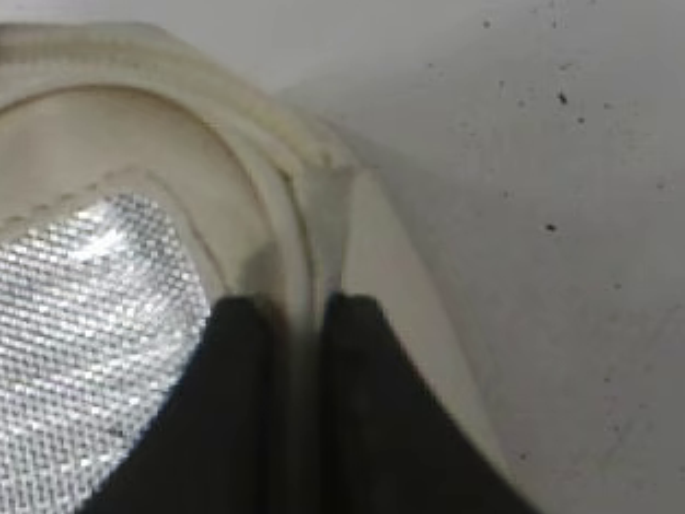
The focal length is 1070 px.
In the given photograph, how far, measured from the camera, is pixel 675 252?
0.766ft

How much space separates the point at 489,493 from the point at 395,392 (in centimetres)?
1.7

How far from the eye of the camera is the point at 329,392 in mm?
100

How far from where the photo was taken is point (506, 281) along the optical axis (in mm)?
240

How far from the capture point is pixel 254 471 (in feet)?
0.295

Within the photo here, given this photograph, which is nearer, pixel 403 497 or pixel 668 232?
pixel 403 497

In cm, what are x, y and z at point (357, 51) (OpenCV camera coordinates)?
(0.4, -4.7, 24.4)

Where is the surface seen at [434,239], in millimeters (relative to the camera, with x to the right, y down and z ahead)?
(21, -4, 242)

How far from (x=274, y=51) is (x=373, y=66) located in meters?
0.024

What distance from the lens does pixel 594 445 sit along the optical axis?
0.238 metres

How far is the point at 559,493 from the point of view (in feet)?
0.786

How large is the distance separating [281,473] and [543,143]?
0.149 m

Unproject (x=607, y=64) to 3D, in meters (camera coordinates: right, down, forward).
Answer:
(0.058, -0.042, 0.234)

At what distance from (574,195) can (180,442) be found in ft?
0.534

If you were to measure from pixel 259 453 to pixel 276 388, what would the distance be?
14 millimetres

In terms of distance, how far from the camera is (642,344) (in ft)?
0.772

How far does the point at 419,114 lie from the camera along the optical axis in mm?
242

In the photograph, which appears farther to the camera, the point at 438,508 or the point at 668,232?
the point at 668,232

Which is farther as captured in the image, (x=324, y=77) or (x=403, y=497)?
(x=324, y=77)

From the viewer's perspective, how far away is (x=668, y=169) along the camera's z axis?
233mm
